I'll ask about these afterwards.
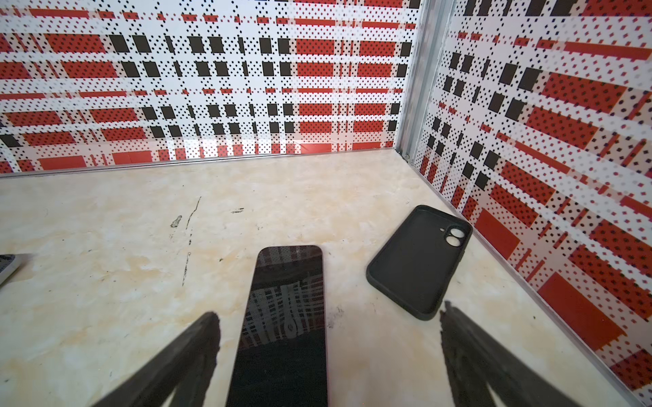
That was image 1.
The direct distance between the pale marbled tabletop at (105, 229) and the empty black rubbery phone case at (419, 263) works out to 38 cm.
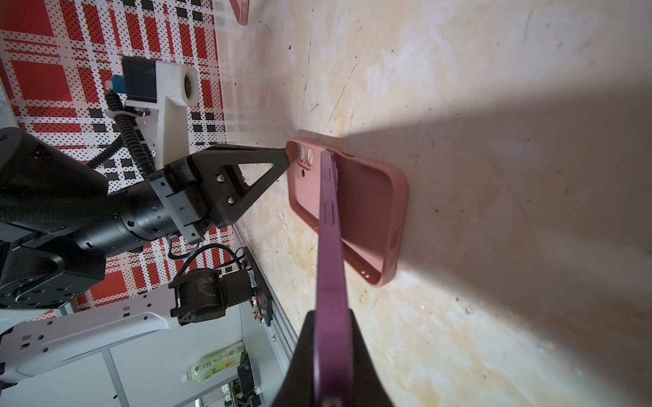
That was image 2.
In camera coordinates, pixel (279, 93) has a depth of 26 cm.
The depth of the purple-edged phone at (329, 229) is 9 cm.
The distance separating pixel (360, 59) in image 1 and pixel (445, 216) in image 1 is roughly 30 cm.
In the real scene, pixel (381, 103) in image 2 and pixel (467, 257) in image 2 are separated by 9 cm, point to point.
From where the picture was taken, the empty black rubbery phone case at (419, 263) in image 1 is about 25 cm away.
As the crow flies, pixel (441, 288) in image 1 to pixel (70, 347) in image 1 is 32 cm.
